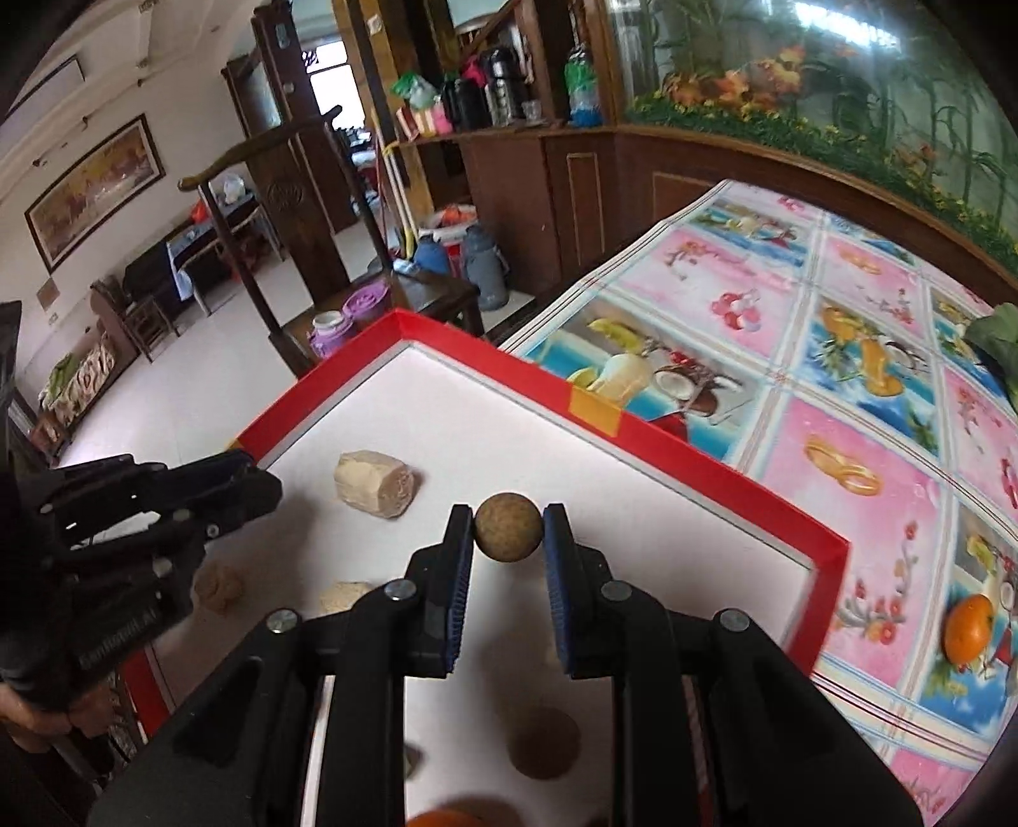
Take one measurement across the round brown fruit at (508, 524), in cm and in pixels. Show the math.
Physical span ≈ 2.1 cm
Opposite edges: (508, 492), (508, 563)
Span in pixels = 563 − 492 = 71 px
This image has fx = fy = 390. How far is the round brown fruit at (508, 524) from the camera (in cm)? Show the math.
Depth = focal length × physical span / span in pixels = 390 × 2.1 / 71 = 11.5 cm
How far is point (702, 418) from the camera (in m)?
0.185
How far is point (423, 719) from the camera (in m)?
0.107
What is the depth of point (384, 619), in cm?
6.7
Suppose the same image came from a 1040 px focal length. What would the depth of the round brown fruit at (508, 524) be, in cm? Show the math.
Depth = focal length × physical span / span in pixels = 1040 × 2.1 / 71 = 30.8 cm
